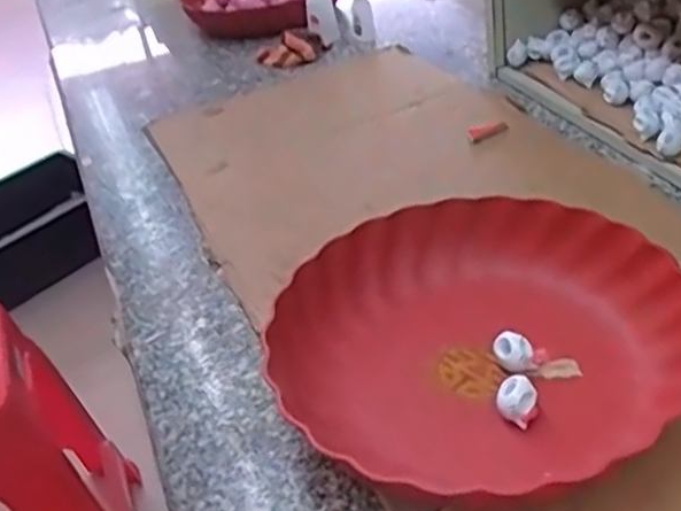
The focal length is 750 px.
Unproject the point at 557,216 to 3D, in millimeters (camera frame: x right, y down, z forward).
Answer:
(148, -27, 509)

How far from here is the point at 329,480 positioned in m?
0.423

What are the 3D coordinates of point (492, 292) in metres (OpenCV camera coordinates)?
(0.107, 0.026, 0.526)

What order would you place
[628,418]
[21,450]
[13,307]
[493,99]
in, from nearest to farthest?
[628,418]
[493,99]
[21,450]
[13,307]

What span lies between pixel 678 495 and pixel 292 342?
0.737 ft

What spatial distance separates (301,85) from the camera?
91.0 centimetres

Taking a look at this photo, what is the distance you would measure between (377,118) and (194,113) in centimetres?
23.1

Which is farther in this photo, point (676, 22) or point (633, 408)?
point (676, 22)

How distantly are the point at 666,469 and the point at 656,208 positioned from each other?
26.6cm

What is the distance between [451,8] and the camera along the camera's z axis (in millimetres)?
1056

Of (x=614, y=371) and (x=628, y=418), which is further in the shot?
(x=614, y=371)

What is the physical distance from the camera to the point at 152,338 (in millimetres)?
550

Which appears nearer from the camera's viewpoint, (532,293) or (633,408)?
(633,408)

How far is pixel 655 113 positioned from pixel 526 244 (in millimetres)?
211

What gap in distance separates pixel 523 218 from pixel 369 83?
380 mm

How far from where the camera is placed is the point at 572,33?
0.792 m

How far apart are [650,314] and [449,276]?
0.461ft

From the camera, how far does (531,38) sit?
2.634 ft

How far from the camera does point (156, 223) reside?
0.688m

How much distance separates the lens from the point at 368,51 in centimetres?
97.4

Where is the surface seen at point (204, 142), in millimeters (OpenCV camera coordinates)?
(-144, -120, 810)

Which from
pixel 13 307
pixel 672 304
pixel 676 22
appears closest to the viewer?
pixel 672 304

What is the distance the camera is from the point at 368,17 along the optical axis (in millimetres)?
995
